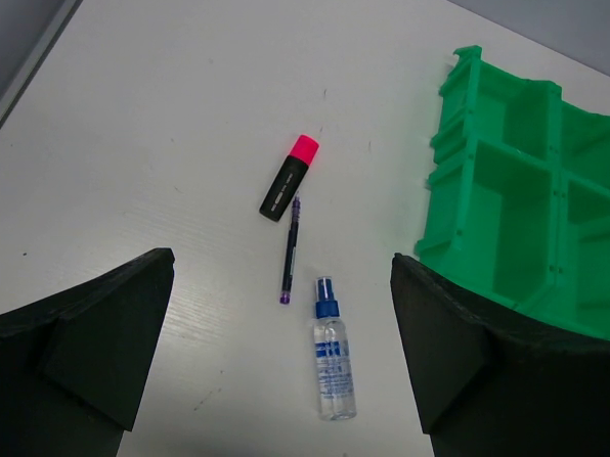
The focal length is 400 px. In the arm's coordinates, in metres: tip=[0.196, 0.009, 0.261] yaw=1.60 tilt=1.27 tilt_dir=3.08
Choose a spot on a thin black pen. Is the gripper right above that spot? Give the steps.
Thin black pen: at (291, 249)
Spot straight below the gripper: (212, 326)
Offset right in the image ≈ 0.072 m
Offset up in the image ≈ 0.078 m
Image right, in the arm's axes = (cos(yaw), sin(yaw)) = (cos(1.60), sin(1.60)) = (-0.029, 1.000)
Image up, in the arm's axes = (-sin(yaw), cos(yaw)) = (-1.000, -0.029)
Move = offset right × image right + offset up × image up = 0.072 × (-0.029, 1.000) + 0.078 × (-1.000, -0.029) = (-0.080, 0.070) m
Target = tip + move = (0.196, 0.009) + (-0.080, 0.070) = (0.116, 0.079) m
Distance to move = √((-0.080)² + 0.070²) = 0.106 m
Lined up (within 0.02 m)? 0.106 ≥ 0.02, so no
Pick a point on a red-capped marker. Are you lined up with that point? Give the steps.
Red-capped marker: at (288, 178)
Spot straight below the gripper: (212, 326)
Offset right in the image ≈ 0.066 m
Offset up in the image ≈ 0.154 m
Image right, in the arm's axes = (cos(yaw), sin(yaw)) = (cos(1.60), sin(1.60)) = (-0.029, 1.000)
Image up, in the arm's axes = (-sin(yaw), cos(yaw)) = (-1.000, -0.029)
Move = offset right × image right + offset up × image up = 0.066 × (-0.029, 1.000) + 0.154 × (-1.000, -0.029) = (-0.156, 0.062) m
Target = tip + move = (0.196, 0.009) + (-0.156, 0.062) = (0.040, 0.071) m
Distance to move = √((-0.156)² + 0.062²) = 0.168 m
Lined up (within 0.02 m)? 0.168 ≥ 0.02, so no
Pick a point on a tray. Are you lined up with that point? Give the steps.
Tray: at (449, 162)
Spot straight below the gripper: (212, 326)
Offset right in the image ≈ 0.246 m
Offset up in the image ≈ 0.185 m
Image right, in the arm's axes = (cos(yaw), sin(yaw)) = (cos(1.60), sin(1.60)) = (-0.029, 1.000)
Image up, in the arm's axes = (-sin(yaw), cos(yaw)) = (-1.000, -0.029)
Move = offset right × image right + offset up × image up = 0.246 × (-0.029, 1.000) + 0.185 × (-1.000, -0.029) = (-0.192, 0.241) m
Target = tip + move = (0.196, 0.009) + (-0.192, 0.241) = (0.004, 0.250) m
Distance to move = √((-0.192)² + 0.241²) = 0.308 m
Lined up (within 0.02 m)? 0.308 ≥ 0.02, so no
